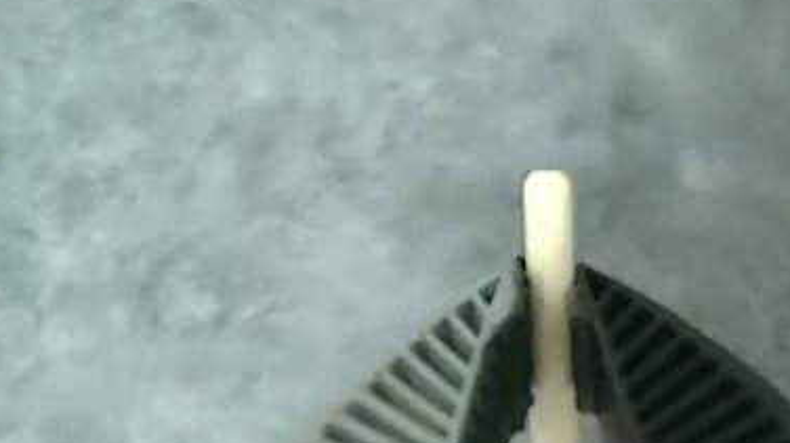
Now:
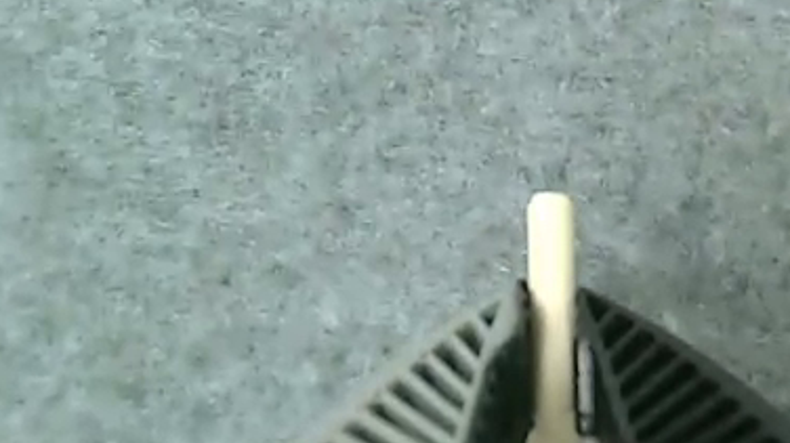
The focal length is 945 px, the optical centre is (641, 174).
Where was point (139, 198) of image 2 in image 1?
out of view
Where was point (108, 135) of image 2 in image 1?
out of view
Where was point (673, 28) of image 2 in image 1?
out of view
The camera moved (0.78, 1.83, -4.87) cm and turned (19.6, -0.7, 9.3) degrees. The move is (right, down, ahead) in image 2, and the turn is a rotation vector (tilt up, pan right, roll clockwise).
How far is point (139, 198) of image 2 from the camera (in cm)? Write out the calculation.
Match in image 1: out of view, so can't triangulate
Depth by eye ≈ 20.0 cm
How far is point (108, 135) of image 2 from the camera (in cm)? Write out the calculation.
Match in image 1: out of view, so can't triangulate
Depth by eye ≈ 20.5 cm
